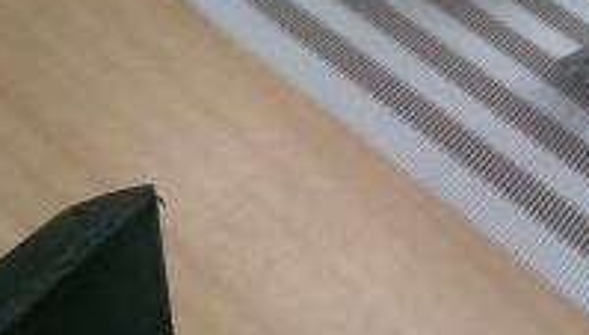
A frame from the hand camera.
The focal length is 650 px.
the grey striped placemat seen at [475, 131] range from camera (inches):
7.8
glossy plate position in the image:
Can't see any glossy plate
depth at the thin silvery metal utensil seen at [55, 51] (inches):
Not visible
